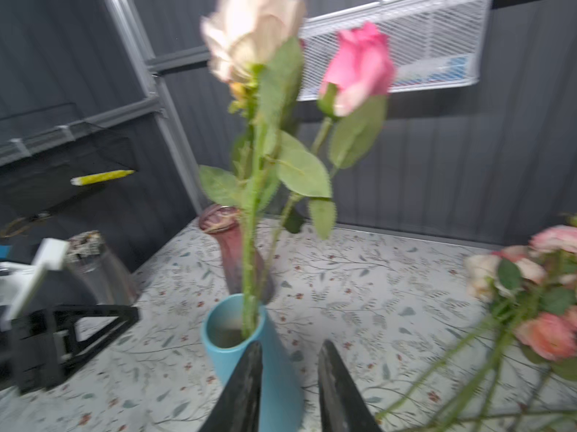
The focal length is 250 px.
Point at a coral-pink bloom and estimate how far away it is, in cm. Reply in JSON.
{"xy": [361, 69], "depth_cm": 15.9}
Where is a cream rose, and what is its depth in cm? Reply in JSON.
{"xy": [249, 28], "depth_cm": 16.4}
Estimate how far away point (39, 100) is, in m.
0.561
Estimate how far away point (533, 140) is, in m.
0.445
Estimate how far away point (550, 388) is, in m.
0.344
